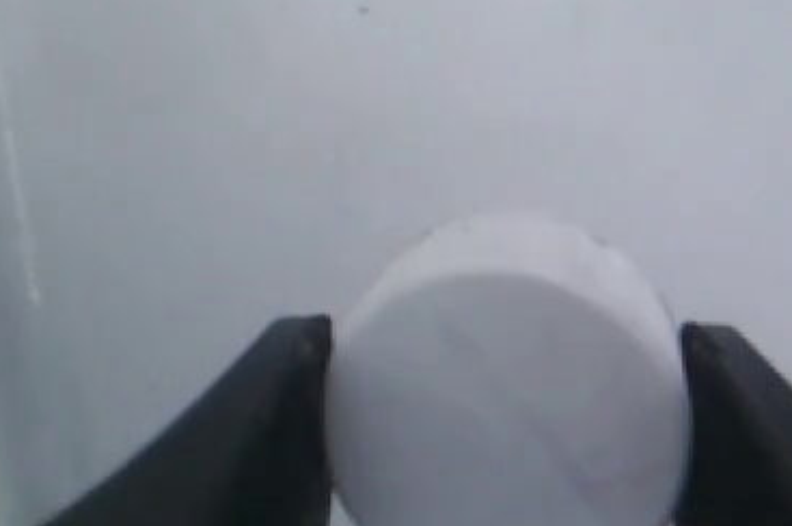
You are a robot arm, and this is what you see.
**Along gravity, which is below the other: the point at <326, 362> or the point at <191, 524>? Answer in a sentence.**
The point at <326, 362> is lower.

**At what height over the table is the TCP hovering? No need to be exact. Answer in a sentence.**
The drop is 81 millimeters.

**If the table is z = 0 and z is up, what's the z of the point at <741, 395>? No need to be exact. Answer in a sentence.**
It's 100 millimeters up.

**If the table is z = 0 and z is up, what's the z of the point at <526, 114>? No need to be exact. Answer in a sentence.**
It's 0 millimeters up.

